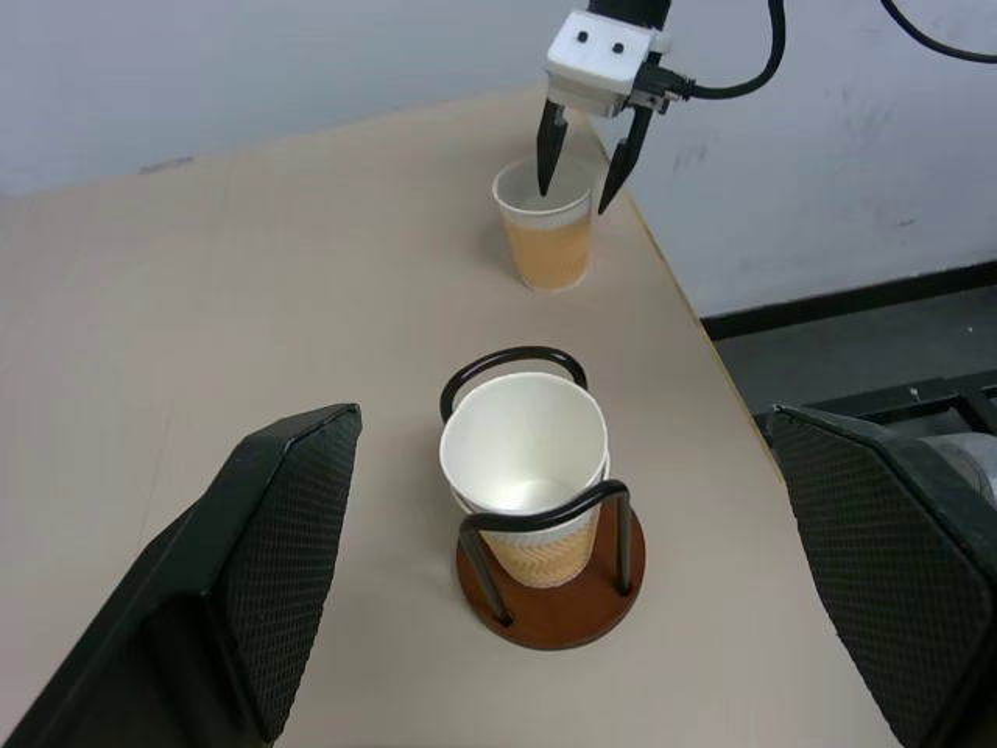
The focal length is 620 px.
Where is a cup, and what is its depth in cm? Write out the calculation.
Location: (549, 229)
Edges: (503, 223), (589, 223)
Apparent size = 589 − 503 = 86 px
True size ≈ 6.0 cm
Depth = focal length × true size / apparent size = 620 × 6.0 / 86 = 43.3 cm
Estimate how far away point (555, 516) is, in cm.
22.9
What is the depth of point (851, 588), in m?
0.080
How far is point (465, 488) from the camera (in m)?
0.279
